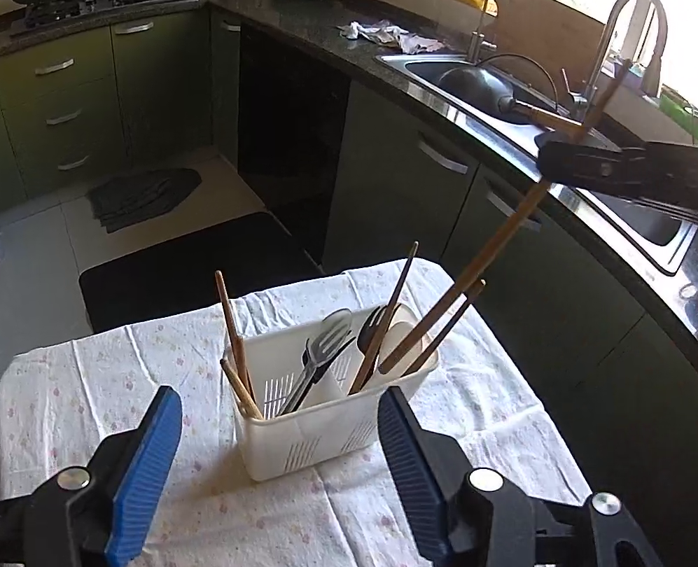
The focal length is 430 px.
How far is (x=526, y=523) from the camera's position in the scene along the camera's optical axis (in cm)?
7.2

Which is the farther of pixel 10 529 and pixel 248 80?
pixel 248 80

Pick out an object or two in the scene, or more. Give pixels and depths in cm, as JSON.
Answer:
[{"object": "steel sink", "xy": [430, 67], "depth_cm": 101.7}, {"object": "dark wok", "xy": [475, 88], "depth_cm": 92.2}, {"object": "stove", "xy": [101, 1], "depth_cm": 125.9}, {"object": "white utensil basket", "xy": [318, 435], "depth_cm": 30.8}]

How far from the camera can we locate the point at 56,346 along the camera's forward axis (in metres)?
0.41

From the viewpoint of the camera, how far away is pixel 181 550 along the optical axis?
0.30 m

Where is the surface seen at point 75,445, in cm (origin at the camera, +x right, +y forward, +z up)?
(-26.2, 33.9, -16.2)

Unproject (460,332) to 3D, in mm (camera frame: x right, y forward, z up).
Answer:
(141, 529, -61)

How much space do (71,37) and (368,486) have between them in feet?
5.34

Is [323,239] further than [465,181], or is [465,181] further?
[323,239]

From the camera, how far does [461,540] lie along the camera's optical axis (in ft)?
0.24

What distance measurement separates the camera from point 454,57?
43.40 inches

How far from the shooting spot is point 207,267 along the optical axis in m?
1.46

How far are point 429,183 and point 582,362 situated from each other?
0.48 m

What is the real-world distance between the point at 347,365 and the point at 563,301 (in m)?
0.53

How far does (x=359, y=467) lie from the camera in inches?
15.24

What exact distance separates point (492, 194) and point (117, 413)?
2.267 ft

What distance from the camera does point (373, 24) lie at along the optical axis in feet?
4.04

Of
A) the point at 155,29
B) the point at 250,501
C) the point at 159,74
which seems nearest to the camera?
the point at 250,501
